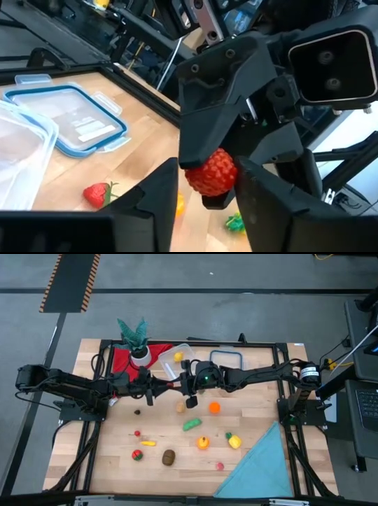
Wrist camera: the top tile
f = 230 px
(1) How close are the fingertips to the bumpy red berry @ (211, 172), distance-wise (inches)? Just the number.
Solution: 0.5
